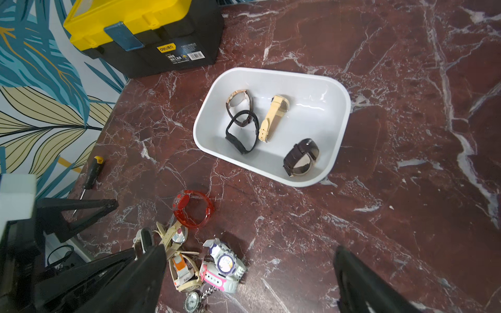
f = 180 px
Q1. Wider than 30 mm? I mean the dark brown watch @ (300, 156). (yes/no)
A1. Yes.

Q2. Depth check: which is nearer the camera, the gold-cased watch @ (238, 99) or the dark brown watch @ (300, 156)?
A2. I'd say the dark brown watch.

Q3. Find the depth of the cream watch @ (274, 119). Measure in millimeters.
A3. Somewhere near 332 mm.

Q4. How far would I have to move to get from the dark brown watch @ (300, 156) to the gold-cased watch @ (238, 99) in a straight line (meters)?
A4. Approximately 0.187 m.

